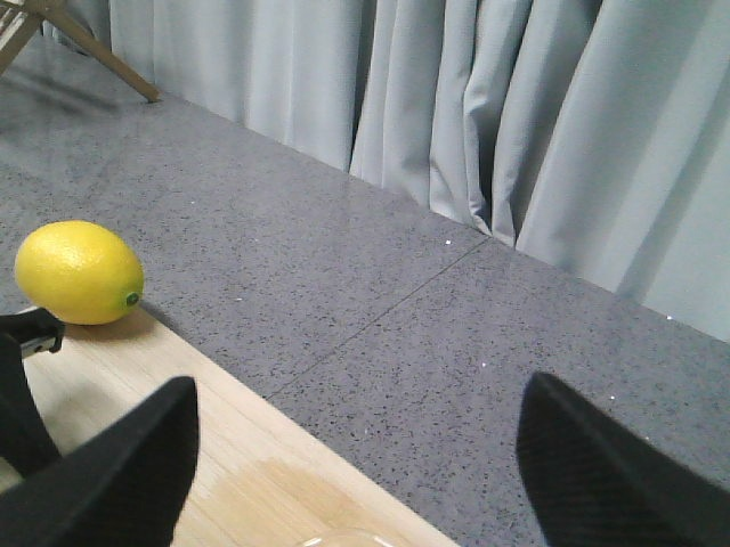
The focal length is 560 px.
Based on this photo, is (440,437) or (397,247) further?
(397,247)

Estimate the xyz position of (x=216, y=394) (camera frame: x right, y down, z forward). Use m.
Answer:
(-0.093, 0.081, 0.342)

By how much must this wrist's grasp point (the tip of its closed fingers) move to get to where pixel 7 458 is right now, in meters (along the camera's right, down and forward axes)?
(-0.153, 0.051, 0.120)

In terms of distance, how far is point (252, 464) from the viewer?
0.998 feet

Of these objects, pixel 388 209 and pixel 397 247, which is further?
pixel 388 209

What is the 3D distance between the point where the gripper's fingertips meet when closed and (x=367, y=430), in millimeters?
252

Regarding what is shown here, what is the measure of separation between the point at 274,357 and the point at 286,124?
416 millimetres

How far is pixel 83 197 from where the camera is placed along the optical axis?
55.5cm

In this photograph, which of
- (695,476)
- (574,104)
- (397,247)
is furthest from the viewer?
(397,247)

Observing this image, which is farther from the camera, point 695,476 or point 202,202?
point 202,202

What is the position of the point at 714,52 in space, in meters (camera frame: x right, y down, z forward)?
(0.277, -0.168, 0.452)

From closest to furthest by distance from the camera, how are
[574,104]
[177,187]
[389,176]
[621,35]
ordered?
[621,35] < [574,104] < [177,187] < [389,176]

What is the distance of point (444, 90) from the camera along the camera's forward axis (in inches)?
22.11

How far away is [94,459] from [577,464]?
0.07 metres

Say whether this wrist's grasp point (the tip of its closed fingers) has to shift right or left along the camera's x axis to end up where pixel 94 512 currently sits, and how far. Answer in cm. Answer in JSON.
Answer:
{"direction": "left", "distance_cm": 3.5}

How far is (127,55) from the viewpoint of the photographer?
865 mm

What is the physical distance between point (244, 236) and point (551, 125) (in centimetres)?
30.8

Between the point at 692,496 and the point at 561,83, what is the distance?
0.49m

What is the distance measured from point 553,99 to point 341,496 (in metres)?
0.39

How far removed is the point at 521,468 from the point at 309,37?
2.047ft

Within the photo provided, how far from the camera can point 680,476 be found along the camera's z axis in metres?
0.08

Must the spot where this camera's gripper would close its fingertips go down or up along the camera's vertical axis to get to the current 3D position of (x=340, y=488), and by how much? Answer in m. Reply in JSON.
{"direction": "down", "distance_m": 0.089}

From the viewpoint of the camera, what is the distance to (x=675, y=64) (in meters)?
0.47

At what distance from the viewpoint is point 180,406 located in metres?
0.10

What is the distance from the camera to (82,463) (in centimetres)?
7.9

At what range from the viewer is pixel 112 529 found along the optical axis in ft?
0.25

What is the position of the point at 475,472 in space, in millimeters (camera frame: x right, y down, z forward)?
(64, 128, 342)
